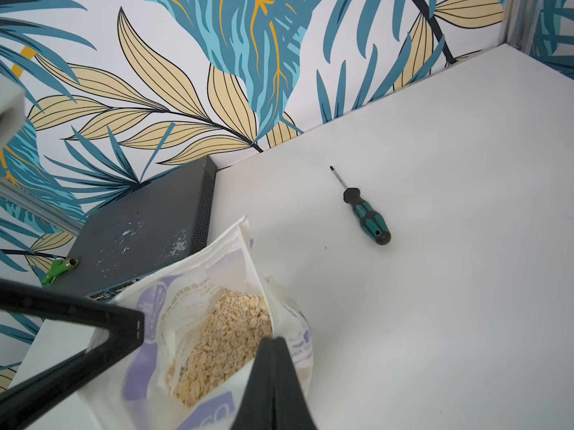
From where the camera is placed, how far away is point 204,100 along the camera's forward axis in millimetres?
517

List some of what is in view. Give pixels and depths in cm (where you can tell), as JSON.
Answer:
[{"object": "oats", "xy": [227, 343]}, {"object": "green-handled screwdriver", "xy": [367, 215], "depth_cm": 33.9}, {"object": "dark network switch", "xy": [141, 245], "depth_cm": 49.8}]

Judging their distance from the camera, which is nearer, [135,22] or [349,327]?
[349,327]

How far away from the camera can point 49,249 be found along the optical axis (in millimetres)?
680

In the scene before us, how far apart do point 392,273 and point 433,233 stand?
7.2cm

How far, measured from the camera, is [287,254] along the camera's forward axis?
0.391m

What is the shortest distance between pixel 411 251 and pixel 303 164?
0.854 feet

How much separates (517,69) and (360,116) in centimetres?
24.1

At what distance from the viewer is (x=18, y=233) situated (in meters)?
0.622

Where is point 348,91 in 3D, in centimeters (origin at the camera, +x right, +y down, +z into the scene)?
(13.1, -25.1, 53.2)

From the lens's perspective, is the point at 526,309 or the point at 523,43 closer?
the point at 526,309

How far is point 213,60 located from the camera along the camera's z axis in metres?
0.466

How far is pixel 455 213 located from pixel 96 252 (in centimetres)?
72.5

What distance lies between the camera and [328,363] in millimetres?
285

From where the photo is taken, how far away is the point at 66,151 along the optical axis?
56.7cm

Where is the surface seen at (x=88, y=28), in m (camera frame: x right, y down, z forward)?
(-0.359, -0.314, 0.408)

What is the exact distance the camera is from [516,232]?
0.288m
